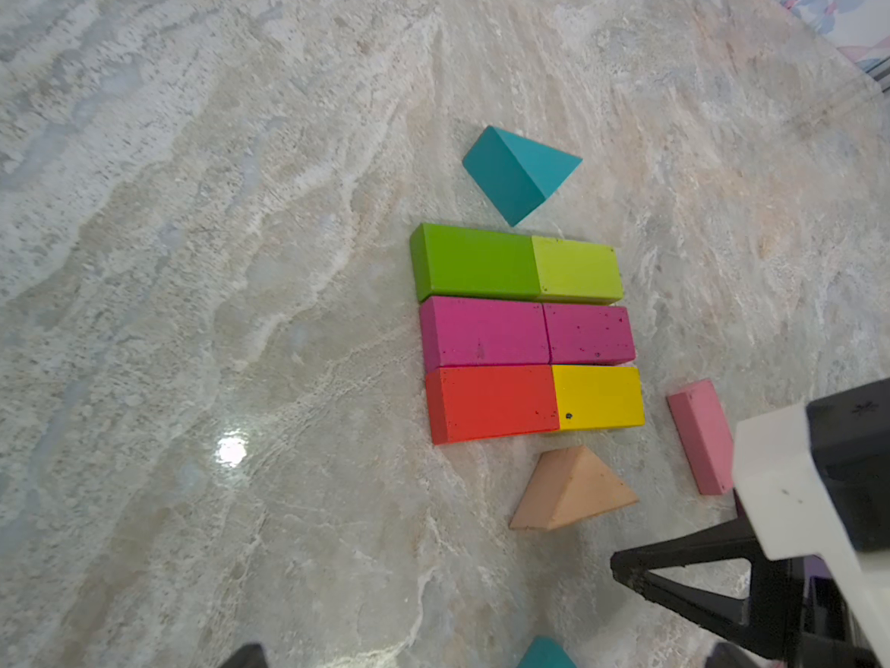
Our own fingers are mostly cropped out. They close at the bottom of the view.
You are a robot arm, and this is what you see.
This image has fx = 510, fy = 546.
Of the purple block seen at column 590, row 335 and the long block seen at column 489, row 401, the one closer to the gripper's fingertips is the long block.
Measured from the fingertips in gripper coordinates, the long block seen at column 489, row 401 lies 0.1 cm left, 2.2 cm down and 12.9 cm forward.
